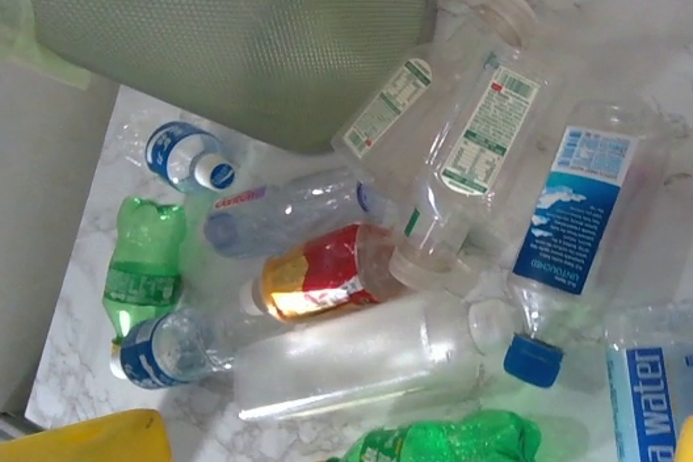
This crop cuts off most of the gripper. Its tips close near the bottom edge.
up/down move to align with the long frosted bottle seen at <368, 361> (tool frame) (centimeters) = down 13
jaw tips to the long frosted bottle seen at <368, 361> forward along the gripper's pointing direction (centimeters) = 19
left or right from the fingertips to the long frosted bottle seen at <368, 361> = left
